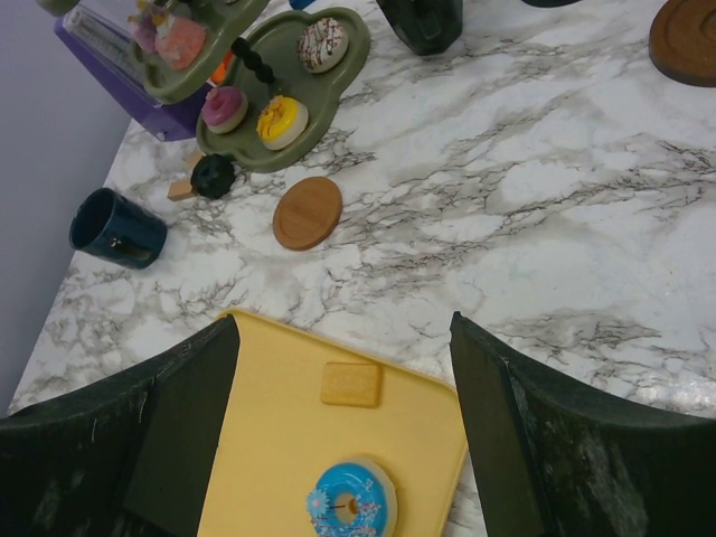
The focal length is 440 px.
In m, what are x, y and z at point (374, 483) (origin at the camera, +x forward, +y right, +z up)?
(0.323, 0.010, -0.157)

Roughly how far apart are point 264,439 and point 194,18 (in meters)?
0.45

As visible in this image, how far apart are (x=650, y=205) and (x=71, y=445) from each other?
1.243 ft

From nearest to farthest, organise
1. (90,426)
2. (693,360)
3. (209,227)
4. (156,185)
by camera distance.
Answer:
(90,426)
(693,360)
(209,227)
(156,185)

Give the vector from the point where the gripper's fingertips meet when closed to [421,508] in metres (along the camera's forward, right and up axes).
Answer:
(0.176, 0.051, -0.158)

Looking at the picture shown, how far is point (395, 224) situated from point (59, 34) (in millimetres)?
504

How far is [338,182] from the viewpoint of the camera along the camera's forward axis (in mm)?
492

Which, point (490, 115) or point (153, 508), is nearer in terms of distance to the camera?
point (153, 508)

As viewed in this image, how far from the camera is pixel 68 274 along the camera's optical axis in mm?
710

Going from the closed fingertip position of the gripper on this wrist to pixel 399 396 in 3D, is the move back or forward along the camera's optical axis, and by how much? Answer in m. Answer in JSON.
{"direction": "forward", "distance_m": 0.216}

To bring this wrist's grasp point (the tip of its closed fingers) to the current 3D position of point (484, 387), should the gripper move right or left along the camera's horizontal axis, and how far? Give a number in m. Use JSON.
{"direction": "right", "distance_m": 0.037}

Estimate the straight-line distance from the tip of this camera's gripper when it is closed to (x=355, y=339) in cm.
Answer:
26.3

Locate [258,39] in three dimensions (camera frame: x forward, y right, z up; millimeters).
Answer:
(659, -154, 350)

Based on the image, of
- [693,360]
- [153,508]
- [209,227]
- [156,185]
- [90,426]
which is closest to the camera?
[90,426]

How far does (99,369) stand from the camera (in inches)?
22.86

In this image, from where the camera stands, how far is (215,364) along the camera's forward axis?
0.12 meters

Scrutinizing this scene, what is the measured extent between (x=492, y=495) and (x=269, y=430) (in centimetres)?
34.6

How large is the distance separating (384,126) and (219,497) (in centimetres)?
41.6

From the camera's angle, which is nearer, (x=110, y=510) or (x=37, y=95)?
(x=110, y=510)

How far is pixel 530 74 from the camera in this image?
0.42 metres

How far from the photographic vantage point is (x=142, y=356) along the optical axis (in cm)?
54.7

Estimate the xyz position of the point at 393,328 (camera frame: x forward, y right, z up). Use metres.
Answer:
(0.394, 0.029, -0.051)

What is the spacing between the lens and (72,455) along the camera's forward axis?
0.06m

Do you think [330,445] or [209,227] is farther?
[209,227]

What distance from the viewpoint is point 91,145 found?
783 mm

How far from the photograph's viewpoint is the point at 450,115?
0.45 m

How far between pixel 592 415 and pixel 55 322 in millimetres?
798
